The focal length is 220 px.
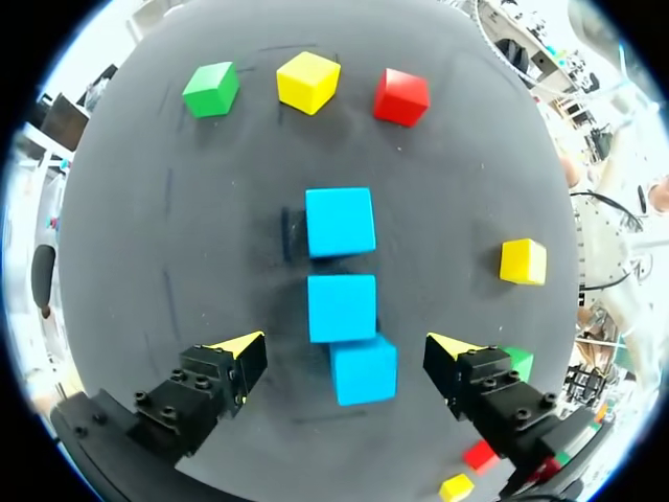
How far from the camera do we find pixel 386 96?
11.1cm

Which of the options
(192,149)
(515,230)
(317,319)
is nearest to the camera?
(317,319)

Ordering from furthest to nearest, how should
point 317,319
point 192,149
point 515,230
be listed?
point 515,230 > point 192,149 > point 317,319

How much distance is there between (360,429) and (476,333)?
11.2 cm

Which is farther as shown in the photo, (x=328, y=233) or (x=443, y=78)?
(x=443, y=78)

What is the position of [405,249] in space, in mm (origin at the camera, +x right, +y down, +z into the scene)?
(37, -4, 133)

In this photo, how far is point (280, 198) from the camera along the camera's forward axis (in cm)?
12.3

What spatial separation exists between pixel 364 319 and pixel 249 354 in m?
0.056

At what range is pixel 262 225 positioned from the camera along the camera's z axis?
0.121 m

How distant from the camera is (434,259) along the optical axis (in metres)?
0.136

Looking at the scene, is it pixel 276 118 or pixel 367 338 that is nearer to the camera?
pixel 367 338

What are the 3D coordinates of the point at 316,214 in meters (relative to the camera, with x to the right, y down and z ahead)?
(-0.013, -0.018, 0.096)

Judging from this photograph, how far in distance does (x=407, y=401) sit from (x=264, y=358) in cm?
10.3

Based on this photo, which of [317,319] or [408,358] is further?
[408,358]

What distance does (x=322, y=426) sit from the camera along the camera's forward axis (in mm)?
118

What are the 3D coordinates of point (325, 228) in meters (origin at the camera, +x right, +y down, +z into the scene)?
(-0.009, -0.012, 0.097)

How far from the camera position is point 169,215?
0.361 feet

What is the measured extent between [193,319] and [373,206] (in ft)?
0.438

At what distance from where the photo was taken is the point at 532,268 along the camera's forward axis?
116 millimetres

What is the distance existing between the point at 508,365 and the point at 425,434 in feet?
0.423

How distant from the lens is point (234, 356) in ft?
0.244

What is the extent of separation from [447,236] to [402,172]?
0.054 metres

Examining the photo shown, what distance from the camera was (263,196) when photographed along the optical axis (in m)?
0.121
